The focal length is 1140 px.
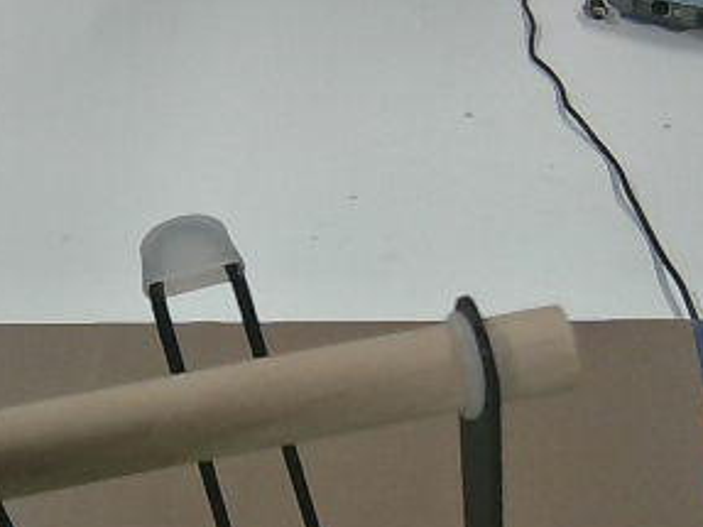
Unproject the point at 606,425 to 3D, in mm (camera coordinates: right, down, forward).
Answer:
(88, 56, 396)

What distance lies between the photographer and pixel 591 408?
1.325 ft

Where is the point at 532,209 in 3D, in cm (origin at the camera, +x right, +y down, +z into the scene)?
(10.5, -3.1, 67.0)

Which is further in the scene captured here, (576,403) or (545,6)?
(545,6)

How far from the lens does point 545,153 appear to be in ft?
2.338

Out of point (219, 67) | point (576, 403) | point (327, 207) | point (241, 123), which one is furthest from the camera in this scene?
point (219, 67)

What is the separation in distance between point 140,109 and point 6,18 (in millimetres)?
206

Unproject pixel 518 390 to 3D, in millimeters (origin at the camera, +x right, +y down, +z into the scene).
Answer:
(25, 19, 173)

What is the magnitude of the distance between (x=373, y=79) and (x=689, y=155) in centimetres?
22.2

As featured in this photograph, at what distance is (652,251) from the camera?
0.631 metres

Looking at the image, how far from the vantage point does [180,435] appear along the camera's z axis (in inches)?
6.70

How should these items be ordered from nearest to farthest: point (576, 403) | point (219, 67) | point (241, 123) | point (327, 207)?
1. point (576, 403)
2. point (327, 207)
3. point (241, 123)
4. point (219, 67)

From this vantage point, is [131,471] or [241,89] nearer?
[131,471]

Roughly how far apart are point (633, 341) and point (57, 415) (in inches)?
11.73

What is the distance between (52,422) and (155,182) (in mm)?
568

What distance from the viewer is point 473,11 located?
86.5 centimetres

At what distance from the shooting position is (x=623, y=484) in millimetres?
376

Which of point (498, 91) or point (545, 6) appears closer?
point (498, 91)

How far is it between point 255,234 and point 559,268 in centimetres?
17.7

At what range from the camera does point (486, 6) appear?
2.852ft

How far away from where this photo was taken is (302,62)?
830mm

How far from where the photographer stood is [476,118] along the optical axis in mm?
749

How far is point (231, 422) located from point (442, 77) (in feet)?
2.119
